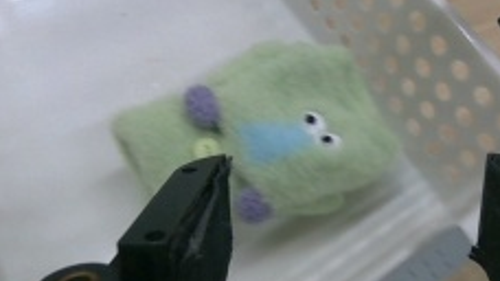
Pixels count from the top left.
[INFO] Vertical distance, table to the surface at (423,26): 6.4 cm
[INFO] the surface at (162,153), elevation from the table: 3.7 cm
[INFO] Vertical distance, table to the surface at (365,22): 3.8 cm
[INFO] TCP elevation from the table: 11.8 cm
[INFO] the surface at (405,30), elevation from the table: 5.5 cm
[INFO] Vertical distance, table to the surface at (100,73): 0.0 cm
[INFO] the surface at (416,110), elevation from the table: 2.6 cm
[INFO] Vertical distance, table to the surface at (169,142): 3.8 cm
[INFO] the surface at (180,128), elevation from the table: 3.9 cm
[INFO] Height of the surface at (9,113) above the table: 0.0 cm
